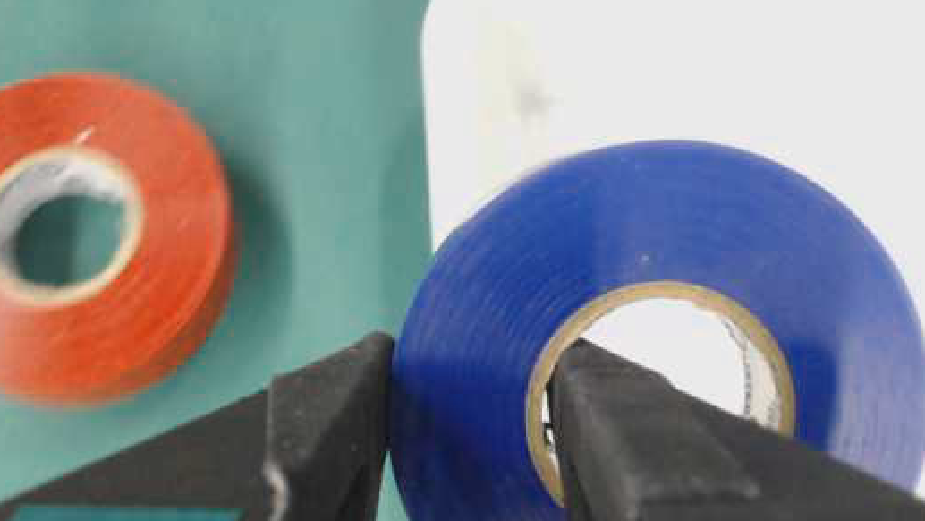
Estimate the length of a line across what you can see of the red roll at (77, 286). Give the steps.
Actual span: about 7.8 cm
Opposite edges: (77, 74), (77, 403)
Span in pixels = 403 - 74 = 329 px
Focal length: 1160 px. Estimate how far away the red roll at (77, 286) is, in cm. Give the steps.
Distance = focal length * actual span / span in pixels = 1160 * 7.8 / 329 = 27.5 cm
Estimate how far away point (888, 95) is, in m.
0.304
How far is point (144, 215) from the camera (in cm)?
26.4
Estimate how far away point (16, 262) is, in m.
0.276
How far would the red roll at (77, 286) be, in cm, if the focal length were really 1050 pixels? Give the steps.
Distance = focal length * actual span / span in pixels = 1050 * 7.8 / 329 = 24.9 cm
